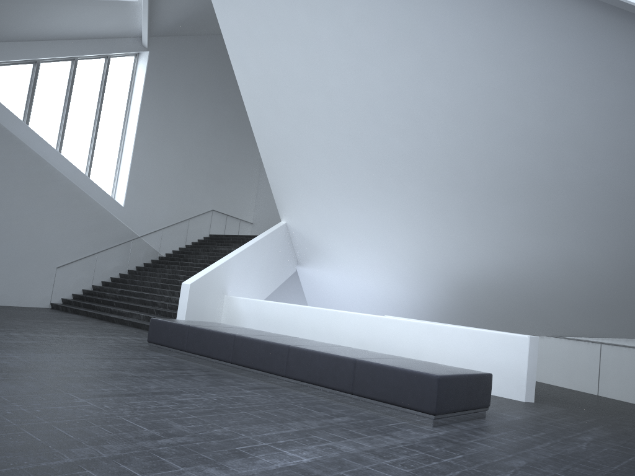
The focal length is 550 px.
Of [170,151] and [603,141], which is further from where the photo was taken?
[170,151]

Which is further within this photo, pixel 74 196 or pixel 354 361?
pixel 74 196

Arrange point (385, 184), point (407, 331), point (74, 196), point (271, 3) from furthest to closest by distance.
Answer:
point (74, 196) → point (385, 184) → point (271, 3) → point (407, 331)

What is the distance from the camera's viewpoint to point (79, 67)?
18.3 meters

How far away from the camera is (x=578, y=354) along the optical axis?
12.2 meters

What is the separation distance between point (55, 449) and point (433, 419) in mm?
3906

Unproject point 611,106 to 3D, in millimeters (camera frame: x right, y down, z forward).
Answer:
(4382, -1953, 8190)

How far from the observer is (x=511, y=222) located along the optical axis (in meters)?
11.2

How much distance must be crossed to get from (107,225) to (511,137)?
14182 millimetres

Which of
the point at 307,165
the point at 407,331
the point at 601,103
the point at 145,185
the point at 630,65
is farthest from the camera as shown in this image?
the point at 145,185

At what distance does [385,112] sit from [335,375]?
645cm

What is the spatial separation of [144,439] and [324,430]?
178 cm

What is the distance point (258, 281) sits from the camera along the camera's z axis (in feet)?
54.5

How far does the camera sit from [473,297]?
45.7 ft

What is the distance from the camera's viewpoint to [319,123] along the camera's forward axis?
13401mm

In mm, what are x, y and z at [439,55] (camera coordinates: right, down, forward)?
(2150, -3206, 9655)

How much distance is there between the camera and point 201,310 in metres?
13.4

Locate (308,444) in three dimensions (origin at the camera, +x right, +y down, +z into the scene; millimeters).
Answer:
(-77, 1767, 4714)

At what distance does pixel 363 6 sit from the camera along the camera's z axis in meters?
10.1

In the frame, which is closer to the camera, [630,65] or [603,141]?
[630,65]

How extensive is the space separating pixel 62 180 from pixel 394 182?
10708 mm

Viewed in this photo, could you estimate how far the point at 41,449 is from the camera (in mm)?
3724

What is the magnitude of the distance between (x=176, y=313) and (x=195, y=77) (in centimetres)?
1231
